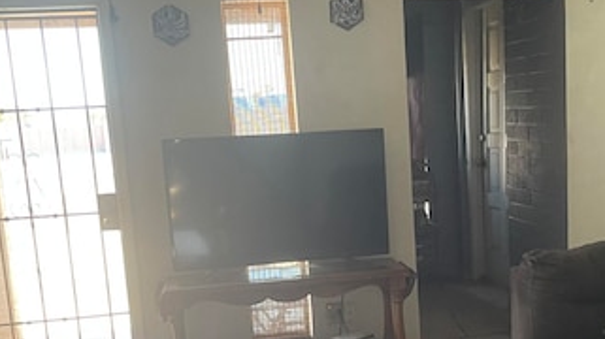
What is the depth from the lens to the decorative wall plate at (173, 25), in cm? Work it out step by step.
Opposite edges: (170, 4), (170, 46)
True span parallel to the image plane ≈ 20.9 cm
Apparent span = 46 − 4 = 42 px
Focal length ≈ 870 px
Distance from the camera = focal length × true span / apparent span = 870 × 20.9 / 42 = 432.9 cm
